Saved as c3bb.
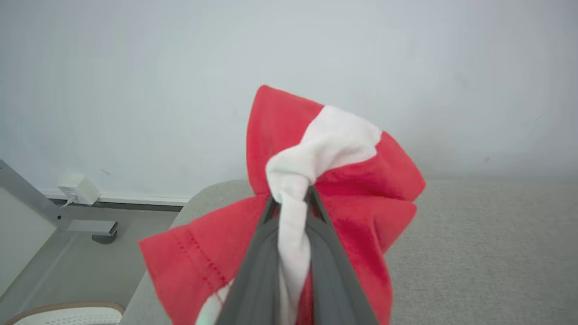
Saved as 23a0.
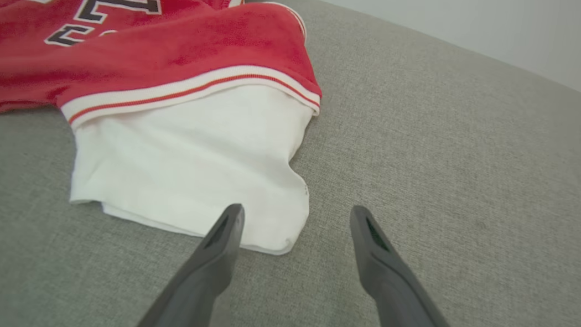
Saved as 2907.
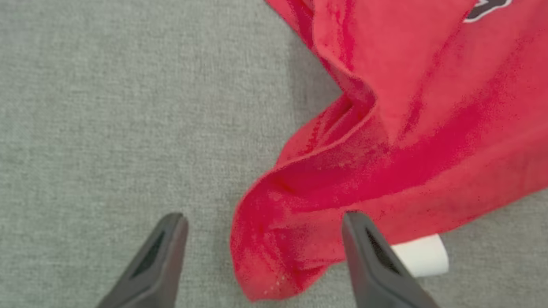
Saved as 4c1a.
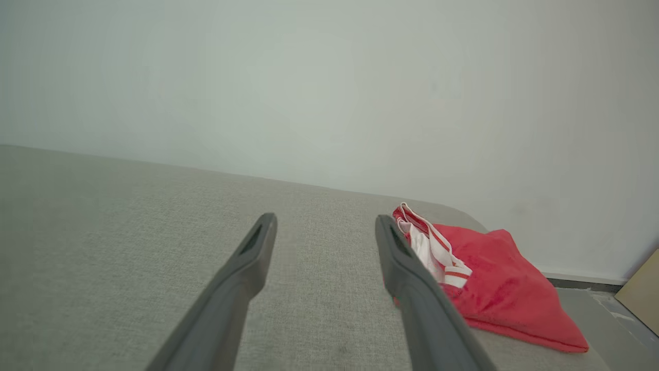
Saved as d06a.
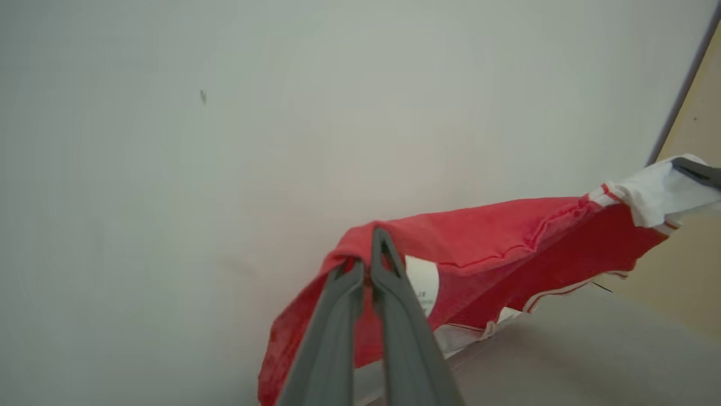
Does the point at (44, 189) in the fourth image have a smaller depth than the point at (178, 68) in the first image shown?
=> yes
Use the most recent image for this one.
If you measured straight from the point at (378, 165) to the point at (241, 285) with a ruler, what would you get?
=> 0.189 meters
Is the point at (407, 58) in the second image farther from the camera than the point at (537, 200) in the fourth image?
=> no
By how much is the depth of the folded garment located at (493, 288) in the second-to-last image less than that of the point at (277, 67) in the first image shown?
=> 0.186 meters
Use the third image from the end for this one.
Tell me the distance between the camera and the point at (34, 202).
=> 0.131 meters
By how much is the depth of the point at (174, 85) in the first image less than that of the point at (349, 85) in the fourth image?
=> 0.083 meters
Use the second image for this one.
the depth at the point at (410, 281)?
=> 0.070 meters
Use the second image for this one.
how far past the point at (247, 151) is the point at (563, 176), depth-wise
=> 0.044 meters
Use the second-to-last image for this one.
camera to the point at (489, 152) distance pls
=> 0.626 meters
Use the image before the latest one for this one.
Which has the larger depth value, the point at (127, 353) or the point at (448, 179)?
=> the point at (448, 179)
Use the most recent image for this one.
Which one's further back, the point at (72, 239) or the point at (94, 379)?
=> the point at (94, 379)
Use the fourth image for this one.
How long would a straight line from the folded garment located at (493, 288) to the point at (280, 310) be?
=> 0.207 meters
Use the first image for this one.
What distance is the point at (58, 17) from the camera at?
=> 0.431 meters
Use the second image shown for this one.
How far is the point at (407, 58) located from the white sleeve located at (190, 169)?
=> 0.230 meters
